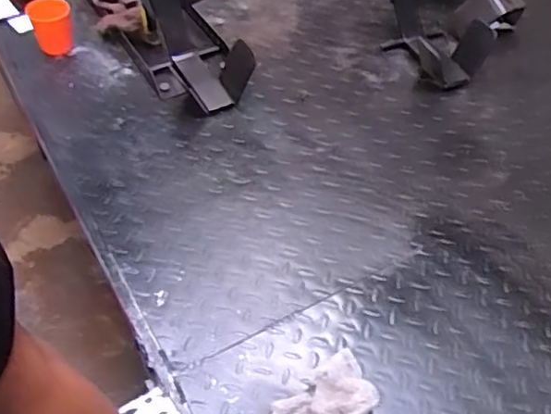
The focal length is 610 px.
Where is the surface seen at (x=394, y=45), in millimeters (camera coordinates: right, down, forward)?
(246, -333, 1259)

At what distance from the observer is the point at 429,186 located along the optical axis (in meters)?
1.022

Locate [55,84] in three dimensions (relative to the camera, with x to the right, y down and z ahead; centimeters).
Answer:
(-40.3, -22.4, 112.2)

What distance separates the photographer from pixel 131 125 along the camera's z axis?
1.073m

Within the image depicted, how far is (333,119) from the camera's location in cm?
112.0

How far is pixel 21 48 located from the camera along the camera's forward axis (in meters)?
1.193

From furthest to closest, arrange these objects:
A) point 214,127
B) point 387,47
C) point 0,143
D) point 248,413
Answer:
point 0,143
point 387,47
point 214,127
point 248,413

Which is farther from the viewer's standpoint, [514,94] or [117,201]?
[514,94]

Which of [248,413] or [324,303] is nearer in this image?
[248,413]

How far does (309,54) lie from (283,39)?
65 mm

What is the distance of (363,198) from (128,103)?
18.11 inches

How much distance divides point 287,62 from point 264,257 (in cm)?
47.1

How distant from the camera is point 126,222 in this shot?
94.1 cm

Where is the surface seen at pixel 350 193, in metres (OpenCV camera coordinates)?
(0.124, -0.023, 1.000)

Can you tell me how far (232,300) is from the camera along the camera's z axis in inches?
34.15

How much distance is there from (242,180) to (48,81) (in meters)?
0.429

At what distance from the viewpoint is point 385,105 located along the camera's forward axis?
1156 millimetres

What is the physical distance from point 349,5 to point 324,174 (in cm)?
52.2

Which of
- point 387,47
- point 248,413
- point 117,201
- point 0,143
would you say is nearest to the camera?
point 248,413

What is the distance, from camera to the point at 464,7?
1.269m

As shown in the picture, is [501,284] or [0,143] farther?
[0,143]

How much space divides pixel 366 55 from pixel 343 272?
540 mm

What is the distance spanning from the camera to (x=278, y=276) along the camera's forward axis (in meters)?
0.896
